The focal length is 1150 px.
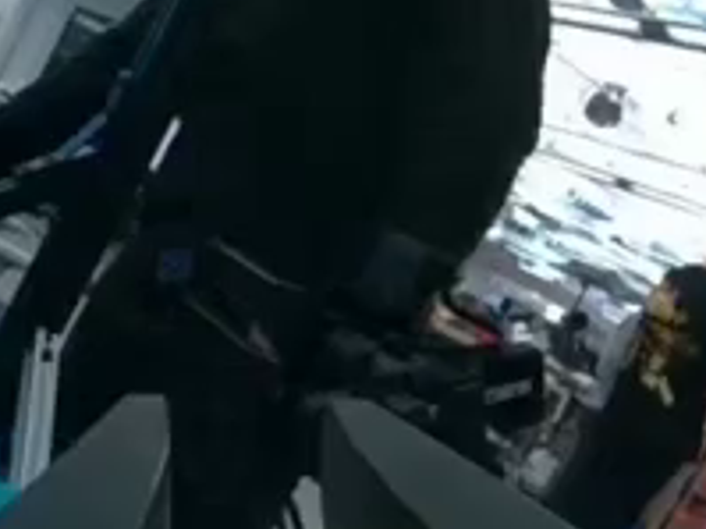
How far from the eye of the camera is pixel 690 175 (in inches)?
165.54

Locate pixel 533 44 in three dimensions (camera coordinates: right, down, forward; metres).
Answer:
(0.126, -0.160, 0.869)

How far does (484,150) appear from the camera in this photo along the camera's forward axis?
33.32 inches

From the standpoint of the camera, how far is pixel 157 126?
2.570ft

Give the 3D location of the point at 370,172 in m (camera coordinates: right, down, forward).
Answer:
(0.009, -0.067, 0.854)

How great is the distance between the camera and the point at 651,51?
420.2cm

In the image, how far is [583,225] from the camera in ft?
13.969

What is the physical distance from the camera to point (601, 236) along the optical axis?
424.7 centimetres

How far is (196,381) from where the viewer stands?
2.825 ft

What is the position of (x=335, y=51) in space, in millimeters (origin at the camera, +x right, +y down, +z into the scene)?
(-16, -155, 849)

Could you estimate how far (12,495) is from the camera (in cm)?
56.7

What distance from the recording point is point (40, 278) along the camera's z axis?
2.588 ft

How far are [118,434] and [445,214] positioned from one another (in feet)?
2.482
